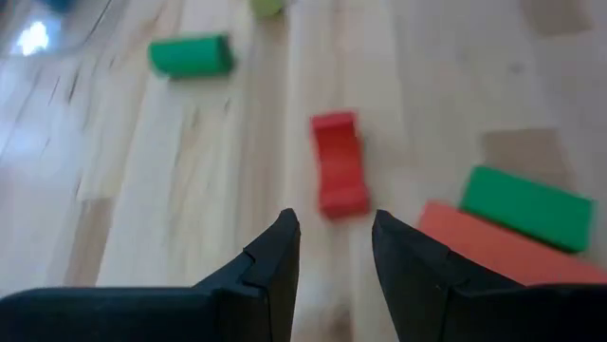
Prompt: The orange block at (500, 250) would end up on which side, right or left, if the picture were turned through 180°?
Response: left

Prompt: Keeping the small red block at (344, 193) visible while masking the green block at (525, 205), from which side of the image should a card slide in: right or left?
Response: right

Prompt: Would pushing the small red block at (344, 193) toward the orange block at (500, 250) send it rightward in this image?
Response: yes

